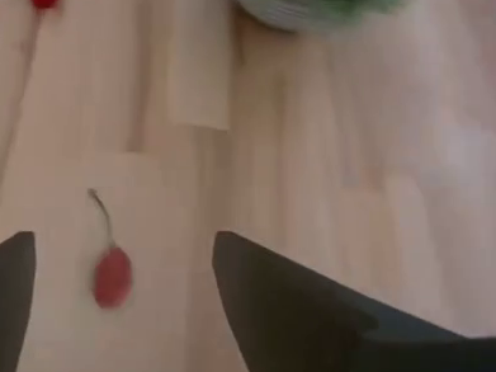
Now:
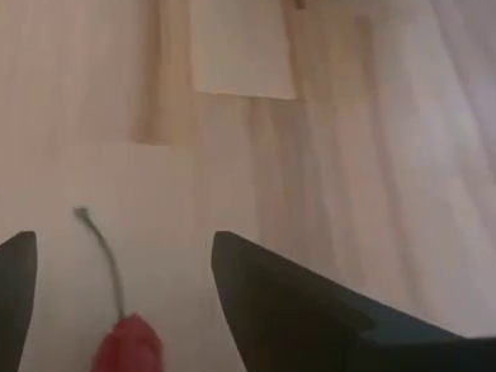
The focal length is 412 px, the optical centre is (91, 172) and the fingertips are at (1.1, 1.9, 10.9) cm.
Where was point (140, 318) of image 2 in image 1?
[121, 250]
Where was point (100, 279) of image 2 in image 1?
[99, 229]
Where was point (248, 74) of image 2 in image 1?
[200, 112]
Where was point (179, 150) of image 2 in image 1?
[153, 161]
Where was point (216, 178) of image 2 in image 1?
[174, 178]
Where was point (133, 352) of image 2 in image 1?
[116, 267]
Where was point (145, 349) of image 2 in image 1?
[122, 267]
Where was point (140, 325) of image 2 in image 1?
[121, 254]
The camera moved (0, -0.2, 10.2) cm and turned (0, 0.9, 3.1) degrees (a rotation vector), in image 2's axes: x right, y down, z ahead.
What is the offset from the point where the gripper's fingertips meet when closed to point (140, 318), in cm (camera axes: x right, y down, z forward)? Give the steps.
In image 1: (121, 250)
Lens distortion: small
Without the rotation = (121, 250) rotated by (0, -0.9, -3.1) degrees = (119, 248)
Parallax in y = 248 − 318 = -70 px
Pixels from centre = 248 − 172 = 76 px
Depth = (focal length × move down − pixels from centre × move ahead) ÷ parallax = (412 × (-0.2) − 76 × 10.2) ÷ (-70) = (-82.4 − 775.2) ÷ (-70) = -857.6 ÷ (-70) = 12.3 cm
Right of the camera = (x − centre x) × depth ÷ focal length = (140 − 91) × 12.3 ÷ 412 = 1.5 cm
Down from the camera = (y − centre y) × depth ÷ focal length = (318 − 172) × 12.3 ÷ 412 = 4.4 cm
From the fingertips = (right, down, depth) − fingertips = (1.5, 4.4, 12.3) − (1.1, 1.9, 10.9) = (0.4, 2.5, 1.4) cm
Between the fingers? no
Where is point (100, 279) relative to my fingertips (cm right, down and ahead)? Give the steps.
In image 1: (99, 229)
Lens distortion: small
Without the rotation = (99, 229) rotated by (0, -0.9, -3.1) degrees = (96, 229)
Parallax in y = 229 − 279 = -50 px
Pixels from centre = 229 − 172 = 57 px
Depth = (focal length × move down − pixels from centre × move ahead) ÷ parallax = (412 × (-0.2) − 57 × 10.2) ÷ (-50) = (-82.4 − 581.4) ÷ (-50) = -663.8 ÷ (-50) = 13.3 cm
Right of the camera = (x − centre x) × depth ÷ focal length = (100 − 91) × 13.3 ÷ 412 = 0.3 cm
Down from the camera = (y − centre y) × depth ÷ focal length = (279 − 172) × 13.3 ÷ 412 = 3.5 cm
From the fingertips = (right, down, depth) − fingertips = (0.3, 3.5, 13.3) − (1.1, 1.9, 10.9) = (-0.8, 1.6, 2.4) cm
Between the fingers? no
